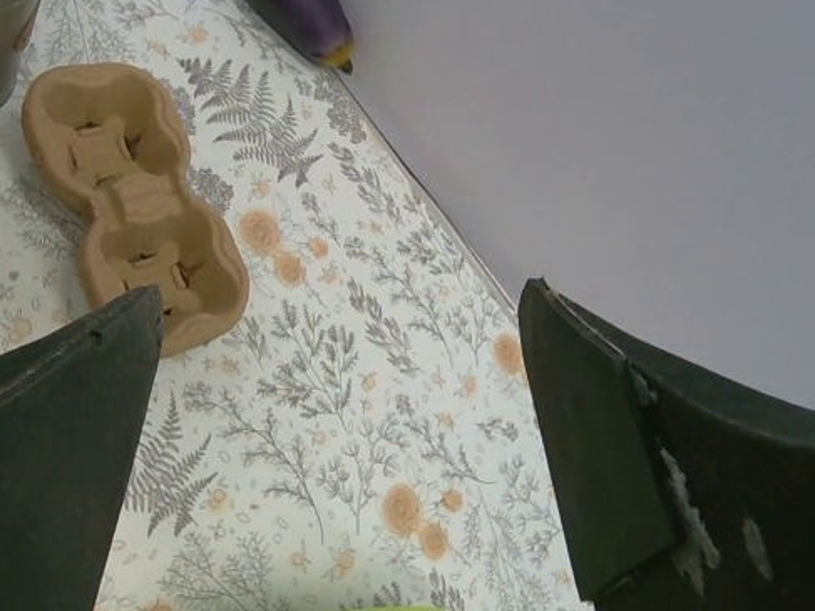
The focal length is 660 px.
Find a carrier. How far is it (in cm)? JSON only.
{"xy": [138, 201], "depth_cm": 44.9}
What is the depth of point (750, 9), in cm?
45.1
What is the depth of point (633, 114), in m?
0.536
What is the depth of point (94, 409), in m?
0.110
